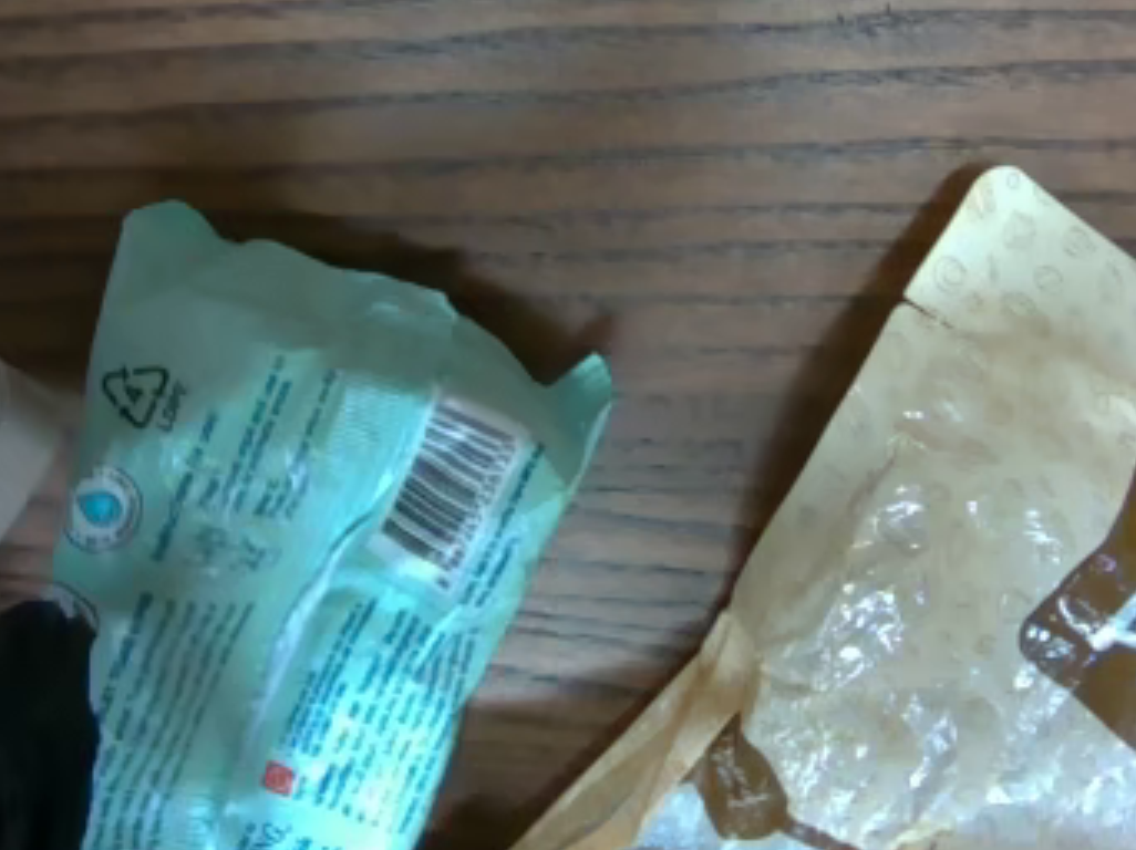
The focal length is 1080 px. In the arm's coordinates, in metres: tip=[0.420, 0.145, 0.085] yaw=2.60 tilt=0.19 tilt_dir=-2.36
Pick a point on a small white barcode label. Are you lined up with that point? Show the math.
Small white barcode label: at (470, 456)
Going straight down, the gripper lands at: (631, 348)
Gap right in the picture ≈ -0.025 m
Gap up in the picture ≈ -0.010 m
Picture right, in the arm's axes = (cos(yaw), sin(yaw)) = (cos(2.60), sin(2.60)) = (-0.857, 0.516)
Picture up, in the arm's axes = (-sin(yaw), cos(yaw)) = (-0.516, -0.857)
Move = gap right * picture right + gap up * picture up = -0.025 * (-0.857, 0.516) + (-0.010) * (-0.516, -0.857) = (0.027, -0.004) m
Goal = tip + move = (0.420, 0.145) + (0.027, -0.004) = (0.447, 0.141) m
Length of the move = sqrt(0.027^2 + (-0.004)^2) = 0.027 m
Lined up (within 0.02 m)? 0.027 >= 0.02, so no
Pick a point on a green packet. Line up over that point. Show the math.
Green packet: at (337, 459)
Going straight down, the gripper lands at: (631, 348)
Gap right in the picture ≈ -0.045 m
Gap up in the picture ≈ -0.011 m
Picture right, in the arm's axes = (cos(yaw), sin(yaw)) = (cos(2.60), sin(2.60)) = (-0.857, 0.516)
Picture up, in the arm's axes = (-sin(yaw), cos(yaw)) = (-0.516, -0.857)
Move = gap right * picture right + gap up * picture up = -0.045 * (-0.857, 0.516) + (-0.011) * (-0.516, -0.857) = (0.044, -0.014) m
Goal = tip + move = (0.420, 0.145) + (0.044, -0.014) = (0.464, 0.131) m
Length of the move = sqrt(0.044^2 + (-0.014)^2) = 0.046 m
Lined up already (within 0.02 m)? 0.046 >= 0.02, so no
